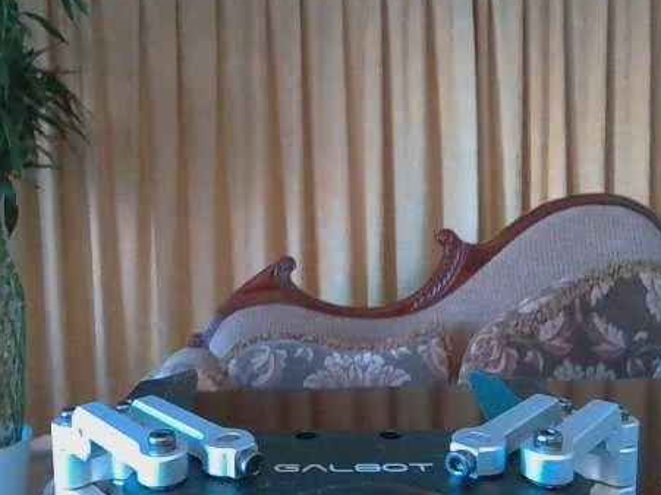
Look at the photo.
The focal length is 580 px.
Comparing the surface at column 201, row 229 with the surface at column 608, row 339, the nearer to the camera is the surface at column 608, row 339.
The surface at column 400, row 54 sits 2.5 m from the camera.
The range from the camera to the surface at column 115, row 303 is 2.5 m.
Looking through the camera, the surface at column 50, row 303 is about 2.5 m away.
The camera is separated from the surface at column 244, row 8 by 2.4 m.
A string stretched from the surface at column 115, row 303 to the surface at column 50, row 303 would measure 0.3 m.
